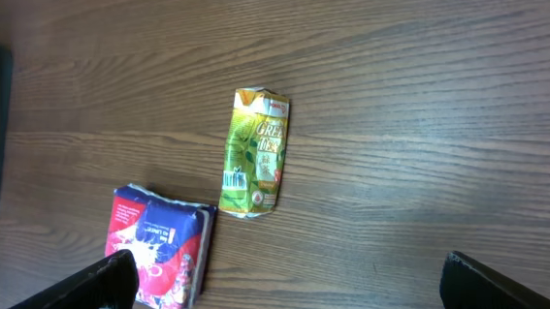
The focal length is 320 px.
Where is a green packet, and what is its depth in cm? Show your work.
Position in the image: (258, 125)
Edges: (248, 217), (261, 88)
Span in the image = √((261 - 248)² + (217 - 88)²) = 130 px
Real span ≈ 13.4 cm
Depth = focal length × real span / span in the image = 320 × 13.4 / 130 = 33.0 cm
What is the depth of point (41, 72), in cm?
57.0
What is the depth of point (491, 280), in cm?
7.3
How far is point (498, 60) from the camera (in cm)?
29.5
